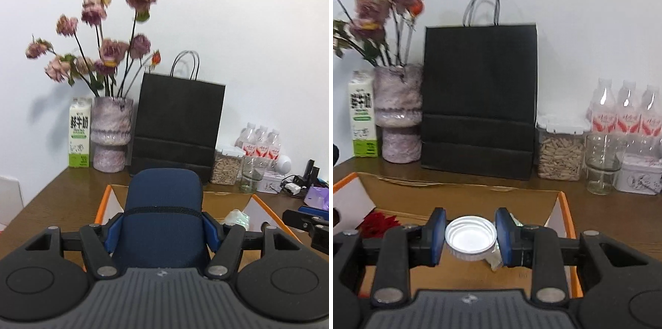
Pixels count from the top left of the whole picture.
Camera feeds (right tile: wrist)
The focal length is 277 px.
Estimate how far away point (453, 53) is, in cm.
57.3
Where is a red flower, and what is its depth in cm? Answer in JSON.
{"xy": [377, 221], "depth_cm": 38.1}
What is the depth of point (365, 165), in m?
0.669
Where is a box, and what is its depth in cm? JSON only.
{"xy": [564, 214], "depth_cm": 32.4}
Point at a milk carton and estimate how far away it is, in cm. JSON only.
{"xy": [363, 118], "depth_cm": 69.3}
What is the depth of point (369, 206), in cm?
43.7
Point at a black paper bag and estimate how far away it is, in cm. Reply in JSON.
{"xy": [479, 103], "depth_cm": 58.3}
